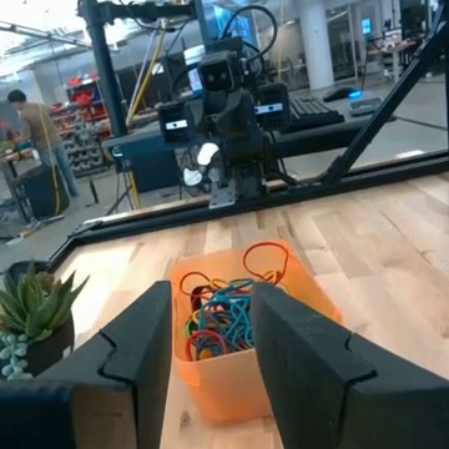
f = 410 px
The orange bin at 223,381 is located 15.6 centimeters from the end effector's fingertips.
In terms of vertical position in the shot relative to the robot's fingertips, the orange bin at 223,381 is further down.
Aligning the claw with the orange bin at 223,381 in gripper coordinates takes 1.9 centimeters right and 11.6 centimeters down.
